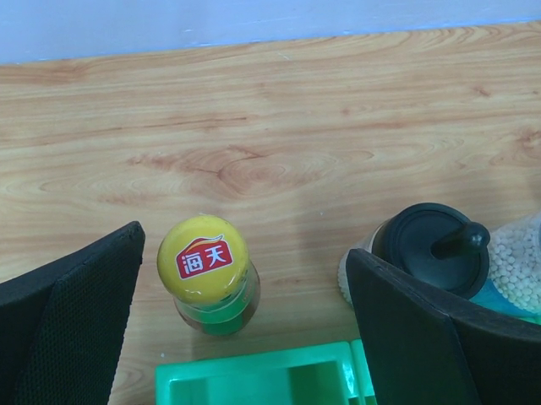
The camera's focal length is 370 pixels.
<question>Figure out the depth difference between the spot at pixel 204,231 and the closer spot at pixel 87,275
In meters, please.</question>
<answer>Approximately 0.034 m.</answer>
<question>I'd like the distance from the camera to the spot at pixel 316,367. In meters, please.</question>
<answer>Somewhere near 0.262 m.</answer>
<question>Which is further into the scene, the spot at pixel 54,359 or the spot at pixel 324,138?</question>
<answer>Probably the spot at pixel 324,138.</answer>
<question>How far does the spot at pixel 238,99 lie from the point of view of this shot? In meters, please.</question>
<answer>Its depth is about 0.374 m.</answer>
<question>Guess how far the spot at pixel 252,249 is from the lens. In meters, please.</question>
<answer>The depth is 0.322 m.</answer>
<question>Tell me the distance between the spot at pixel 54,359 and the spot at pixel 238,99. In meters, please.</question>
<answer>Around 0.330 m, point to point.</answer>
<question>Report the point-to-point distance between the spot at pixel 204,231 and the spot at pixel 252,249. In meters, please.</question>
<answer>Roughly 0.195 m.</answer>
